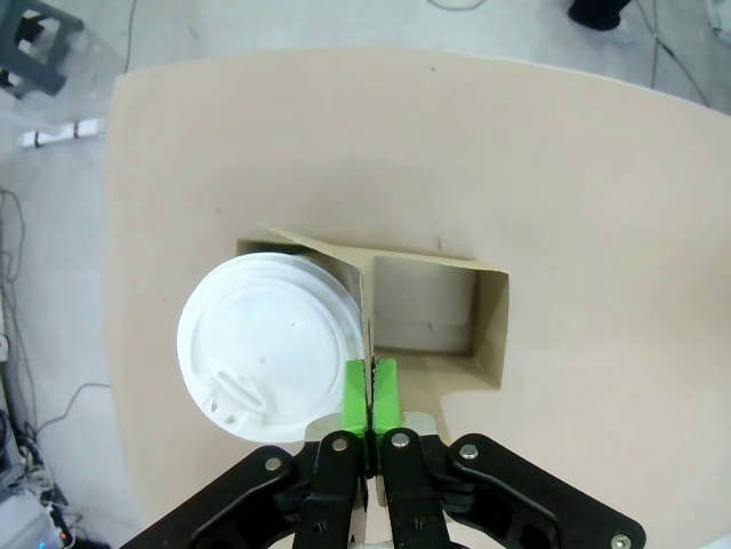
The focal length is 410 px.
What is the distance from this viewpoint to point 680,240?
342 mm

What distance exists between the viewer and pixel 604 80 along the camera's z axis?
33.0cm

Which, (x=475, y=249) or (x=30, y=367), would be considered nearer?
(x=475, y=249)

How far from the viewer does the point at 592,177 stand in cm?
34.0

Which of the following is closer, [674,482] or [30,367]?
[674,482]

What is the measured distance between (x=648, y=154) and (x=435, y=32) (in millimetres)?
1038

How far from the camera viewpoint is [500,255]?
34.9 centimetres

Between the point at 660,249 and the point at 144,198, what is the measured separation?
0.511 metres

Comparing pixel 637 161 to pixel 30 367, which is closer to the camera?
pixel 637 161

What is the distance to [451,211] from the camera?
0.347 m

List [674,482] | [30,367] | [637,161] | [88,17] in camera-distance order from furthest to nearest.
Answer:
[30,367] → [88,17] → [674,482] → [637,161]

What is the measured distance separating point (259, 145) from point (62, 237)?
1364mm

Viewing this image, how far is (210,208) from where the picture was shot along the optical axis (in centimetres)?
35.0

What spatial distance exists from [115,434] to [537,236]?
1.614 m

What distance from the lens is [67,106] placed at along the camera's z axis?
3.868ft

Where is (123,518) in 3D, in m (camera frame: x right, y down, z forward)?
(-1.056, 1.040, 1.379)

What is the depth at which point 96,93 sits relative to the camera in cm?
117.5

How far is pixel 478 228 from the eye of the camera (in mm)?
348

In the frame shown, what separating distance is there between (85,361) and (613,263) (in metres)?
1.637

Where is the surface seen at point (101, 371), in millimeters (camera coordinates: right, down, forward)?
(-982, 336, 1297)

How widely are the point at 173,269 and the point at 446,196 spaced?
0.255 meters

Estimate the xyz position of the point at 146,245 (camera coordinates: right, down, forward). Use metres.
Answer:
(-0.207, -0.033, 0.354)

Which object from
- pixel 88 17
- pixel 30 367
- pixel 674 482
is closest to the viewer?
pixel 674 482
